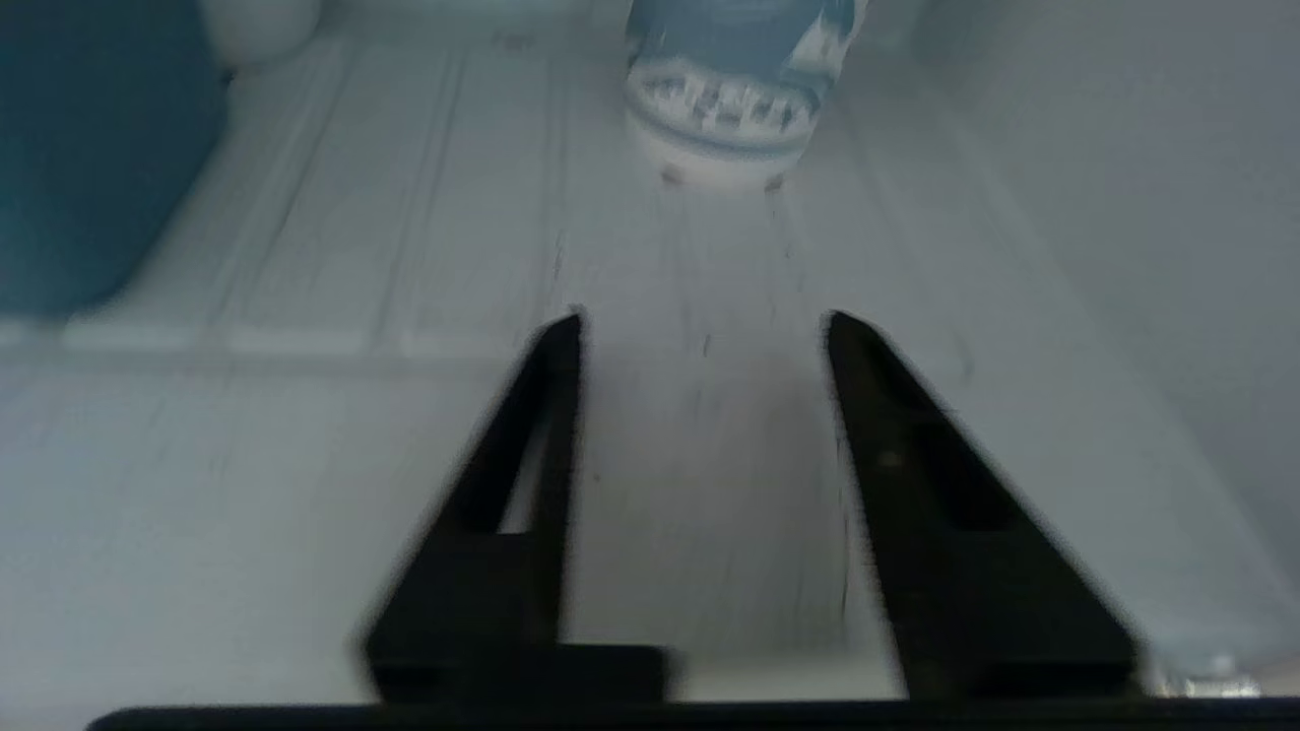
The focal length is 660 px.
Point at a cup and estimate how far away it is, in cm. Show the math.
Pixel: (737, 91)
Edges: (625, 93), (827, 93)
Apparent span = 827 - 625 = 202 px
Physical span ≈ 5.2 cm
Depth = focal length × physical span / apparent span = 660 × 5.2 / 202 = 17.0 cm
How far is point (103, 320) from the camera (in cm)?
12.6
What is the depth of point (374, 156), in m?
0.166
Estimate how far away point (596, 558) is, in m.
0.114
